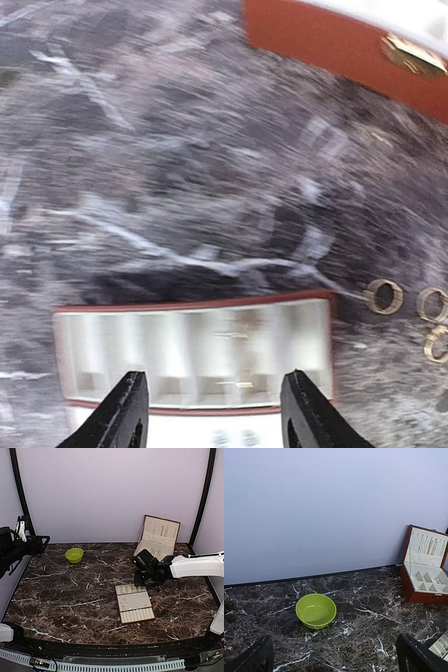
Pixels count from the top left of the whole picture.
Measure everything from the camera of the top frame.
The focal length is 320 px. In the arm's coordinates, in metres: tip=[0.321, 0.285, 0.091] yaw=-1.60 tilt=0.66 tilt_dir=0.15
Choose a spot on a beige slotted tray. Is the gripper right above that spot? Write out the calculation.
Beige slotted tray: pixel (195, 308)
Spot straight below the gripper: (232, 349)
Error right in the picture: about -0.019 m
Error up in the picture: about 0.022 m
Picture right, in the arm's axes = (cos(yaw), sin(yaw)) = (cos(-1.60), sin(-1.60)) = (-0.029, -1.000)
Picture up, in the arm's axes = (-sin(yaw), cos(yaw)) = (1.000, -0.029)
Move = error right * picture right + error up * picture up = -0.019 * (-0.029, -1.000) + 0.022 * (1.000, -0.029) = (0.023, 0.018) m
Goal = tip + move = (0.321, 0.285) + (0.023, 0.018) = (0.344, 0.303) m
Distance to move = sqrt(0.023^2 + 0.018^2) = 0.029 m
Lined up (within 0.02 m)? 0.029 >= 0.02, so no
